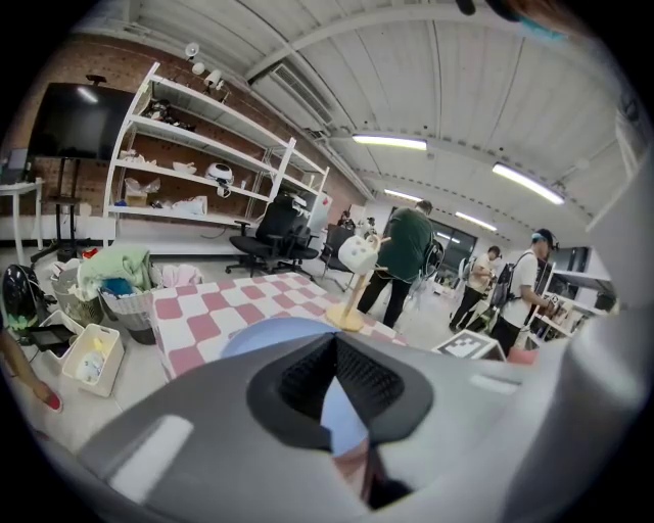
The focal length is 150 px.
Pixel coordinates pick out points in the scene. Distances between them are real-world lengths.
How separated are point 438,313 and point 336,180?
4.30m

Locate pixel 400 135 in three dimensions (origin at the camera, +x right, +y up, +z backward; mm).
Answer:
(1180, 2128, -2047)

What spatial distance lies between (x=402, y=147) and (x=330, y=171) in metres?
1.91

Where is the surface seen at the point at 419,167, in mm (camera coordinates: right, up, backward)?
(2012, 2120, -2877)

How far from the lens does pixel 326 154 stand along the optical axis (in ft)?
10.41

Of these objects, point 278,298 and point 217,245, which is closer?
point 278,298

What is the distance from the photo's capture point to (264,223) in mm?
1987

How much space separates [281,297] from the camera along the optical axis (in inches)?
21.61

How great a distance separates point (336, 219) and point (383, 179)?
6.226ft

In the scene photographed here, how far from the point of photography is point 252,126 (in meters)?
1.41

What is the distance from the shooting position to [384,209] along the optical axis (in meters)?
5.32

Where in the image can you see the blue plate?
(275, 332)

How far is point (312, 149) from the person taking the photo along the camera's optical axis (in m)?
2.98

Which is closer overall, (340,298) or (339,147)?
(340,298)

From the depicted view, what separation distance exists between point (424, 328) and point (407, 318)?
1.050 feet

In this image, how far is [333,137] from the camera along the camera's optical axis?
104.67 inches

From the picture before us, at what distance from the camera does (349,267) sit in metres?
0.46

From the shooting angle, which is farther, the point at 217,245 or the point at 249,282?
the point at 217,245
